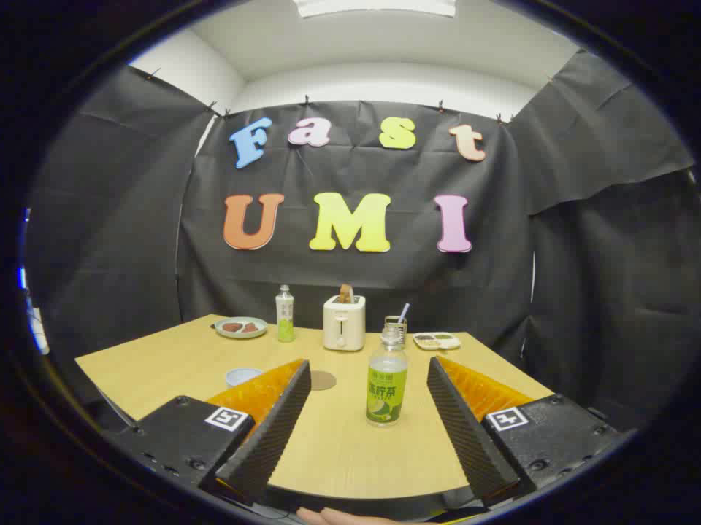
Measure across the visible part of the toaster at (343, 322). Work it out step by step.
Real size ≈ 12.5 cm
Edges: (323, 322), (364, 323)
Size in the image = √((364 - 323)² + (323 - 322)²) = 41 px
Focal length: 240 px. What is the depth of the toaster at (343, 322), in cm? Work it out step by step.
Depth = focal length × real size / size in the image = 240 × 12.5 / 41 = 73.2 cm
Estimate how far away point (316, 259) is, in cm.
94.5
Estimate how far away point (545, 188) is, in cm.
79.9
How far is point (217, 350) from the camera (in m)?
0.512
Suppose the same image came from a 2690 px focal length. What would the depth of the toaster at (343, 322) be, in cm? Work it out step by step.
Depth = focal length × real size / size in the image = 2690 × 12.5 / 41 = 820.1 cm
